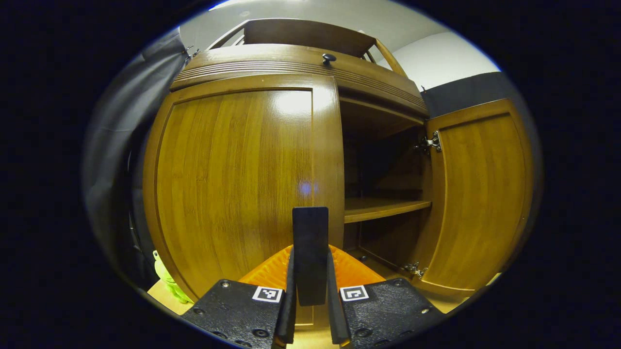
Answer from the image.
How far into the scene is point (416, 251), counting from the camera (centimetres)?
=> Approx. 29.4 centimetres.
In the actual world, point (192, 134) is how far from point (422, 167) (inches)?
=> Approx. 17.5 inches.
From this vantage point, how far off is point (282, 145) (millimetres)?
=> Approx. 167 millimetres.
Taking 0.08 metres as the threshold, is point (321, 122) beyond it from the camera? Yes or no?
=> Yes.
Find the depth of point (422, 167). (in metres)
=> Approx. 0.302 metres.
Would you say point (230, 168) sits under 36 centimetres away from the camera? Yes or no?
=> Yes.
